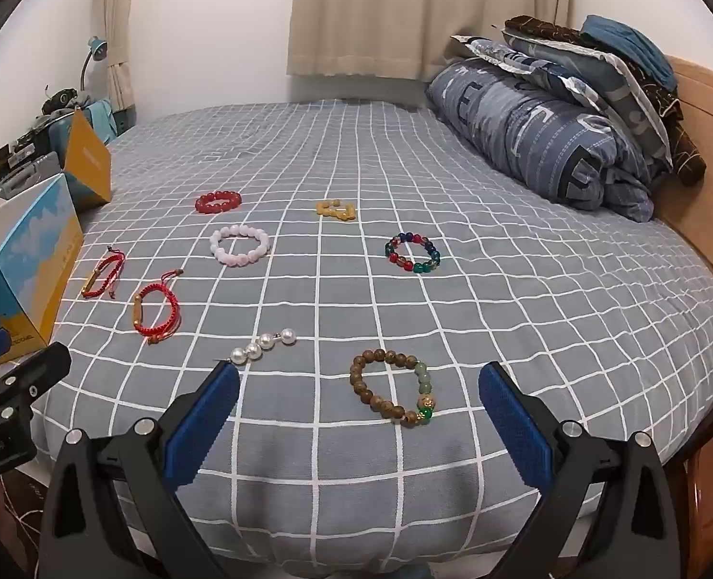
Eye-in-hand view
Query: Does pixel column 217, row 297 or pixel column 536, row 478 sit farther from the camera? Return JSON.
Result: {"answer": "pixel column 217, row 297"}
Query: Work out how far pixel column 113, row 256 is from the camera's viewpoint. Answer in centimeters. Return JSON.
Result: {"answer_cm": 27.9}
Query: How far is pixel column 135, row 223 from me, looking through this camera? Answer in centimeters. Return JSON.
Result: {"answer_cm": 35.5}
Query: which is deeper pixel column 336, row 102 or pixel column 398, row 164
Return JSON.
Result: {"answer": "pixel column 336, row 102"}
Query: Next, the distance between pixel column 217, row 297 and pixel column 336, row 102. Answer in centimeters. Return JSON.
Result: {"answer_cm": 110.3}
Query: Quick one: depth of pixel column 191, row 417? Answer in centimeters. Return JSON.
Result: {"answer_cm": 7.2}
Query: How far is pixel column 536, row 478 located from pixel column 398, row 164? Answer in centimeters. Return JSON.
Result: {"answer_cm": 65.6}
